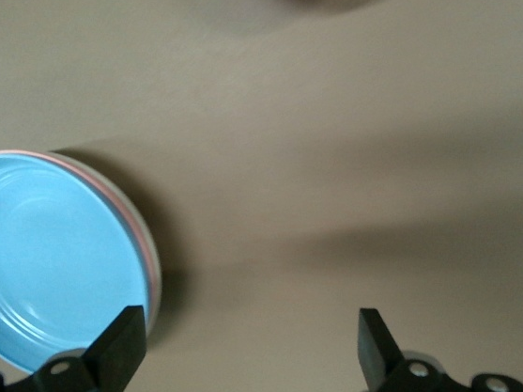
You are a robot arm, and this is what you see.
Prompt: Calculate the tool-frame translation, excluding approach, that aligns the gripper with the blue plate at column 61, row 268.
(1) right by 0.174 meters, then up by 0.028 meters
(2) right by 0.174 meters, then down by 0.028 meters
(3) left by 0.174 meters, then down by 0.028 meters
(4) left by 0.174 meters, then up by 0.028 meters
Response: 3

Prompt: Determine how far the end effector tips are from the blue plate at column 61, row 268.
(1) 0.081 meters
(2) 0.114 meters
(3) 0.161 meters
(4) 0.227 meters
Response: 4

